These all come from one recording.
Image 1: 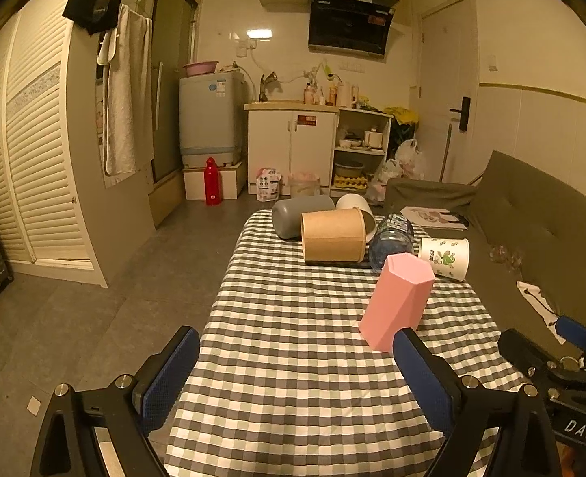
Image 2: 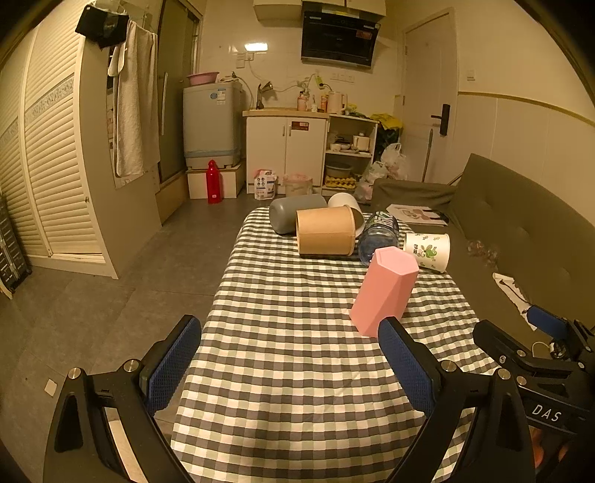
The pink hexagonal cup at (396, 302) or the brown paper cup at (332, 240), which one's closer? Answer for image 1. pink hexagonal cup
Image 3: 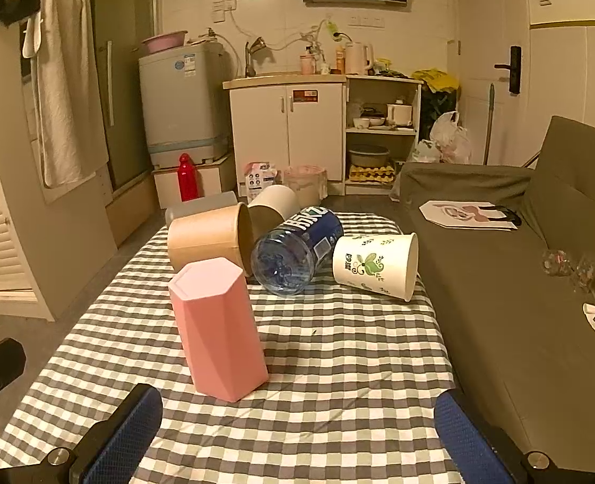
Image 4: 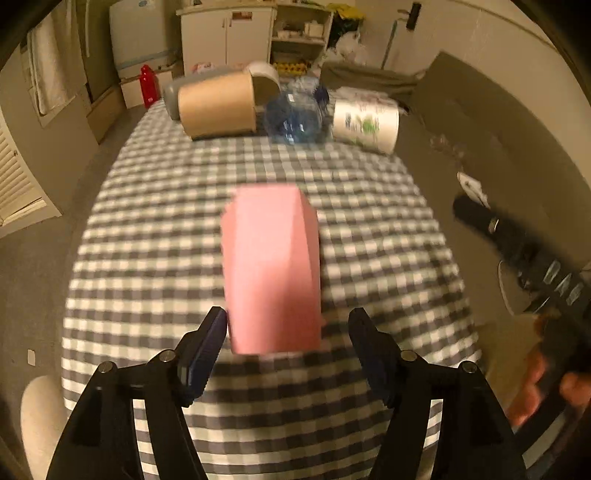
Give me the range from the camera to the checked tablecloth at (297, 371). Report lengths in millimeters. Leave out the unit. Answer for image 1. 215
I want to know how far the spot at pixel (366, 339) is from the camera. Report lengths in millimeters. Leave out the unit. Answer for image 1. 251
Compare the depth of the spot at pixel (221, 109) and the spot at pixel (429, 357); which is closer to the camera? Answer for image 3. spot at pixel (429, 357)
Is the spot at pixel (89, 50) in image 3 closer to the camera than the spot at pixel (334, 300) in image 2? no
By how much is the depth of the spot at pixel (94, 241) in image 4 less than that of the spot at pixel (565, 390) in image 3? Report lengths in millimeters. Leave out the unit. 229
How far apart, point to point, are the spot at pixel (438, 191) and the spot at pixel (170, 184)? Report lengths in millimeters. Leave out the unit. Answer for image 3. 1638
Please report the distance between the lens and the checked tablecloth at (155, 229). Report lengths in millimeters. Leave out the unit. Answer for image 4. 181
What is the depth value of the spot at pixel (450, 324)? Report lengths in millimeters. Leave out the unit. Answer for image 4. 161
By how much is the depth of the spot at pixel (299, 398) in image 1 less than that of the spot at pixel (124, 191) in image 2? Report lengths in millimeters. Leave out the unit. 832
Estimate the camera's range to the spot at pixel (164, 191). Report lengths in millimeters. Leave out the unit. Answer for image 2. 1531
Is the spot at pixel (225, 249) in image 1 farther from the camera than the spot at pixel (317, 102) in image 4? yes
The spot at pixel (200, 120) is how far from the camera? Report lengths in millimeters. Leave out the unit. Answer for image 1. 1727
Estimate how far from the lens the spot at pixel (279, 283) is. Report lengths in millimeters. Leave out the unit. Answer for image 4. 122
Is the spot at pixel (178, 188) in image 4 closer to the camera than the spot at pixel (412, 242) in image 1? yes
